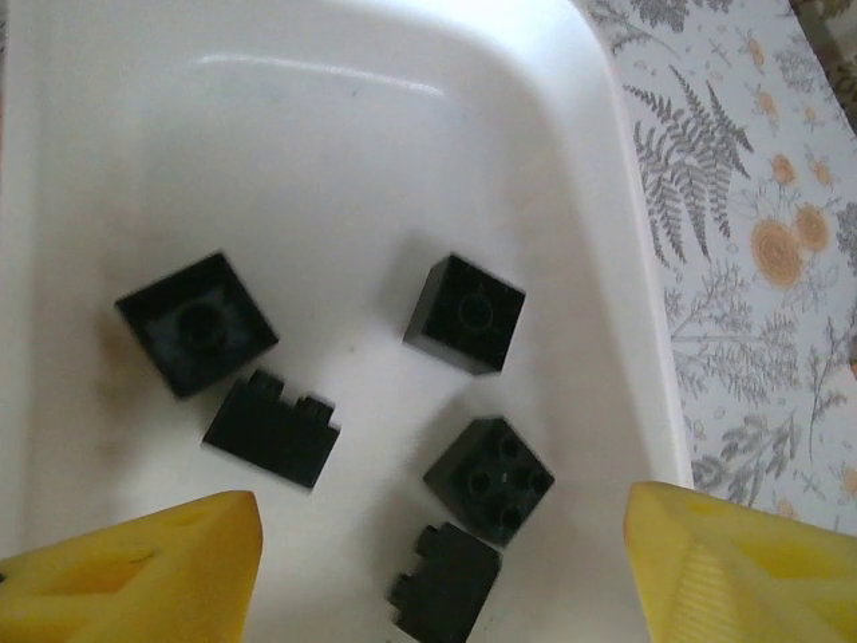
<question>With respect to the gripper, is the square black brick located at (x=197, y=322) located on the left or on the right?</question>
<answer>left</answer>
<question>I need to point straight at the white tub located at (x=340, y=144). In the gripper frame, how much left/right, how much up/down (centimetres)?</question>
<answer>4 cm left / 5 cm up</answer>
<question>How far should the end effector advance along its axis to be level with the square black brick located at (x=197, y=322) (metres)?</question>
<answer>0.06 m</answer>
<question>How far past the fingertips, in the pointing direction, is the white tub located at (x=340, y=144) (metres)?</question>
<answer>0.14 m</answer>
